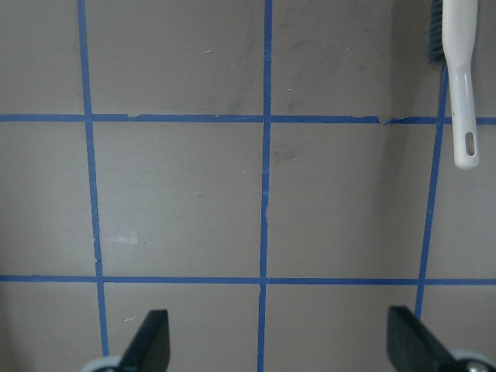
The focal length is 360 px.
The left/right displacement of the white brush handle near (459, 12) relative to the tool tip is 228 mm to the right.
In the wrist view, the vertical jog that puts the tool tip in line with the white brush handle near (459, 12) is 233 mm up.
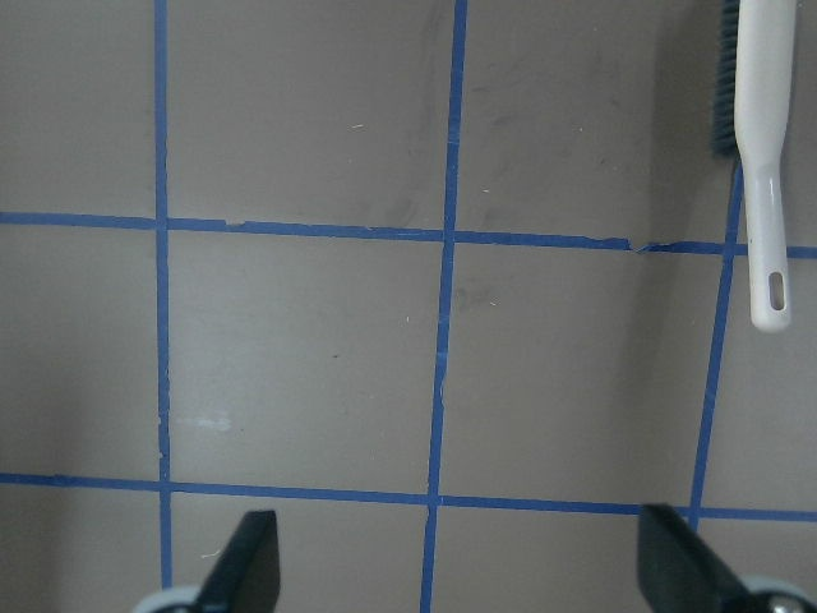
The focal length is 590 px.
The left/right displacement of the white brush handle near (767, 19) relative to the tool tip is 239 mm to the right.
In the wrist view, the vertical jog that puts the tool tip in line with the white brush handle near (767, 19) is 235 mm up.
